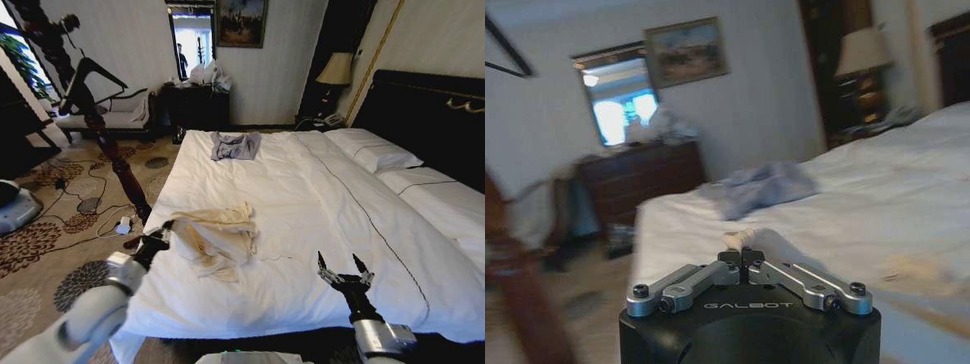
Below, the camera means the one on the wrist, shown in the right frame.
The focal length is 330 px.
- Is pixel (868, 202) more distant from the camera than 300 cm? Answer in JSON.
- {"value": false}
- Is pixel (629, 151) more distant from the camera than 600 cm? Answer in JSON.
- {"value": false}
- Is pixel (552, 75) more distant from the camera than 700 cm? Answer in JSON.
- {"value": false}
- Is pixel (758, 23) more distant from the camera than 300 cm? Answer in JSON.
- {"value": true}
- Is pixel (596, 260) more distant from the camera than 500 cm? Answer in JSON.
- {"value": false}
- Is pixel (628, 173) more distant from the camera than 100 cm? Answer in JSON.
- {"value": true}
